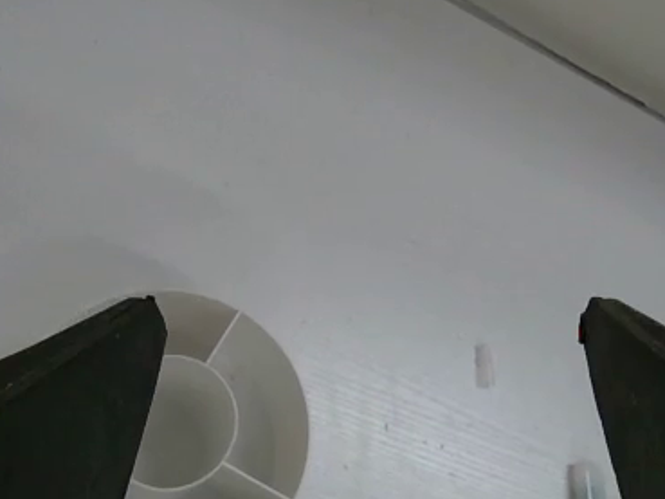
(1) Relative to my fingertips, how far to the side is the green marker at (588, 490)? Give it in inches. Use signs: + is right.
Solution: 5.7
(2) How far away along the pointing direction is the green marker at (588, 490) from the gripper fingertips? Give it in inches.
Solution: 3.9
